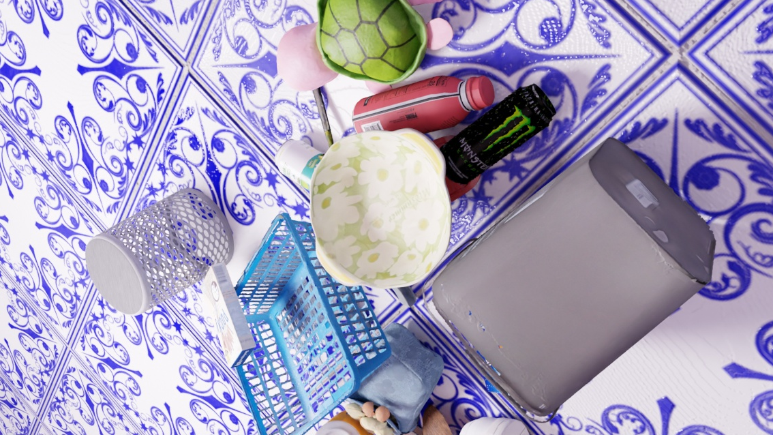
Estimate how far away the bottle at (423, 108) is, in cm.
74.2
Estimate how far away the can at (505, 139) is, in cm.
70.0
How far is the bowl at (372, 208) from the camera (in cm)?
75.0
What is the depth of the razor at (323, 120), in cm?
85.2
